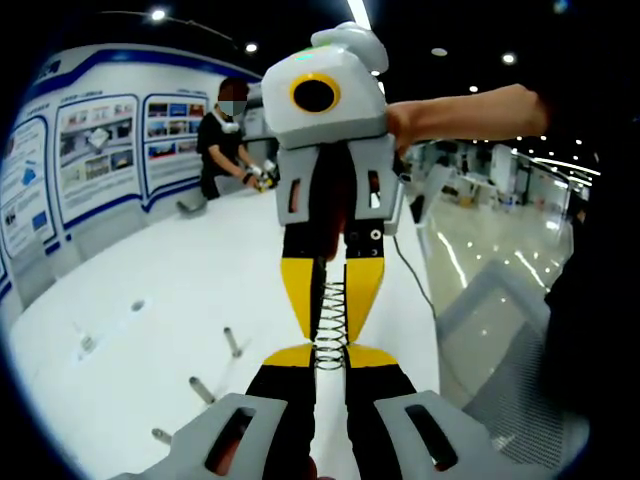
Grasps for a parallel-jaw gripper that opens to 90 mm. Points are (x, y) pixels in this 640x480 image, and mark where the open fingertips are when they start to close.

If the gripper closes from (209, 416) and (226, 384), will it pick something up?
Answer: No

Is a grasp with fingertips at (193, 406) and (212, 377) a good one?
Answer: Yes

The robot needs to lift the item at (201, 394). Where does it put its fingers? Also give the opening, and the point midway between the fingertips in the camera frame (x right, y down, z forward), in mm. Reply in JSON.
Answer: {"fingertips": [[189, 401], [217, 382]], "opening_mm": 49, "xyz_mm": [-148, 181, 184]}

